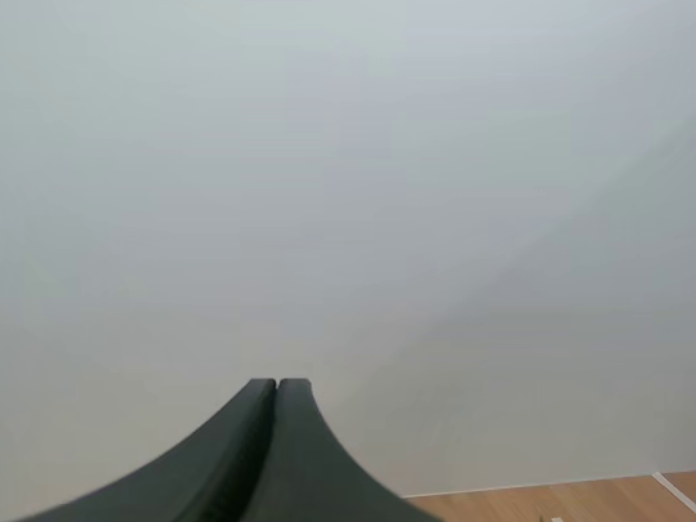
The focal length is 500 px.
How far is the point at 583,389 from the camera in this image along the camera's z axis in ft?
1.97

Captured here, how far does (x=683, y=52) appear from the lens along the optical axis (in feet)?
1.74

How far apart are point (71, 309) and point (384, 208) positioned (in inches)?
13.37

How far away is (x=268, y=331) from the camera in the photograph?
1.758 ft

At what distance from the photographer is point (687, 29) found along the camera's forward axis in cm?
52.5

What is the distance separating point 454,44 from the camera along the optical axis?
49.2 centimetres

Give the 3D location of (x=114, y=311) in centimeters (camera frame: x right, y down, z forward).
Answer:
(-24.3, 5.2, 50.9)

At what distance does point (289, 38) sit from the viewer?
0.47 meters

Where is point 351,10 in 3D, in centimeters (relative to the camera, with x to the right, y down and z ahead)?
(0.3, -23.3, 47.2)

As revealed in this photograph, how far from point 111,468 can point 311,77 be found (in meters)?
0.47

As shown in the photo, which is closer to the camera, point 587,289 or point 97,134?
point 97,134

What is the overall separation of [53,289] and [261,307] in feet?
0.69

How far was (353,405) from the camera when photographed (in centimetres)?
56.7

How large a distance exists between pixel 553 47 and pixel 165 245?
0.44 m

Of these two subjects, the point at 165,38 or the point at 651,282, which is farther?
the point at 651,282

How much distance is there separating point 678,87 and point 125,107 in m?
0.56

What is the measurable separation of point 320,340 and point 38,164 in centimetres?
32.9

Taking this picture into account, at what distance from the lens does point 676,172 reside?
0.56 meters

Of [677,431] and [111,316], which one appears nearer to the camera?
[111,316]

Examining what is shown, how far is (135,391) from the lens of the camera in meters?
0.53

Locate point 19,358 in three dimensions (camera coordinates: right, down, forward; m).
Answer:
(-0.345, 0.103, 0.509)
